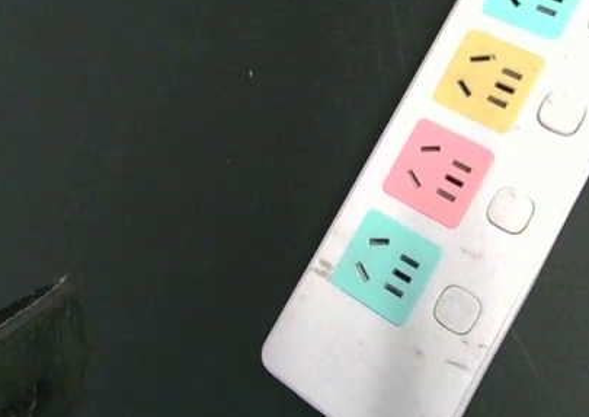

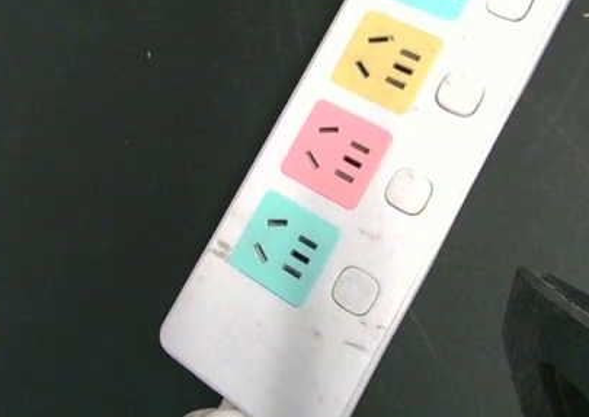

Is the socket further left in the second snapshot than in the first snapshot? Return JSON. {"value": "yes"}
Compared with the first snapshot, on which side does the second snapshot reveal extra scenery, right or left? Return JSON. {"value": "right"}
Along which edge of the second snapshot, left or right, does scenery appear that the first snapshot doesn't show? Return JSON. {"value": "right"}
